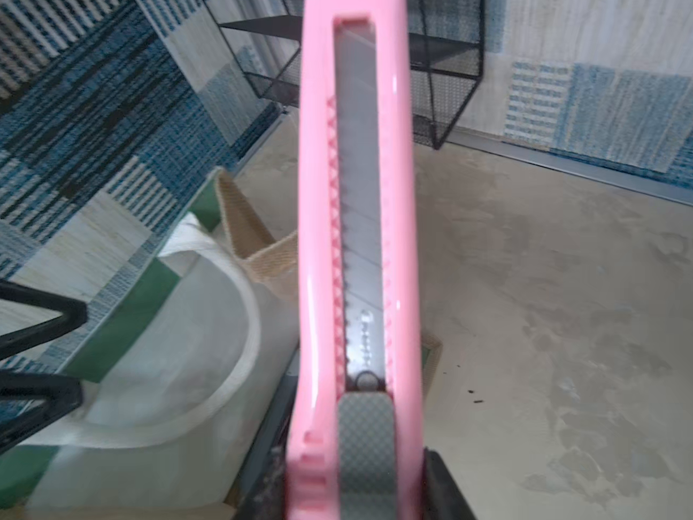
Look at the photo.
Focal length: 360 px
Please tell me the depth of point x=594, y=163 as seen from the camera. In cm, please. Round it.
Approx. 48 cm.
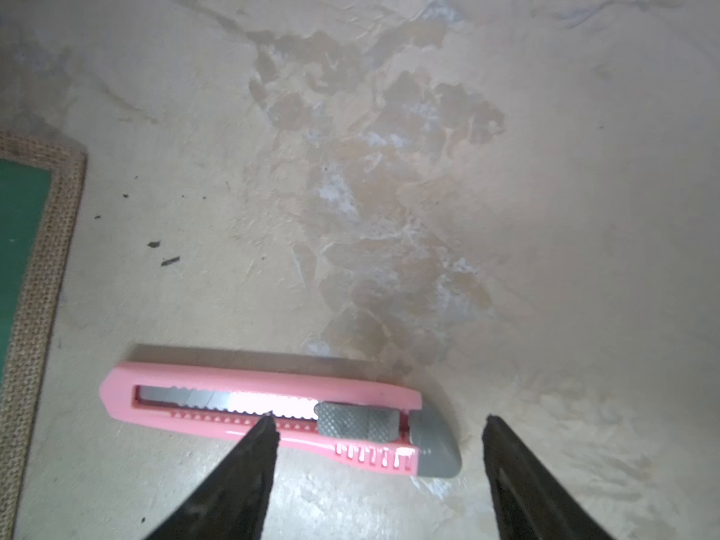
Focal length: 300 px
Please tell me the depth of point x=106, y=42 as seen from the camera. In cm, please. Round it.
Approx. 16 cm.
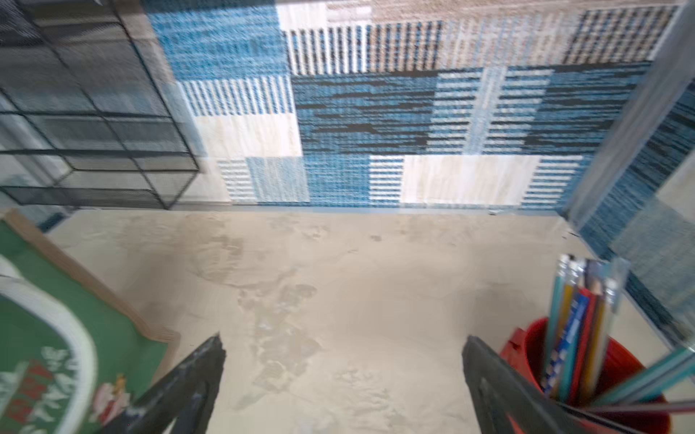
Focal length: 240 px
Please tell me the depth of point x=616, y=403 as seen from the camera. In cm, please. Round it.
Approx. 20 cm.
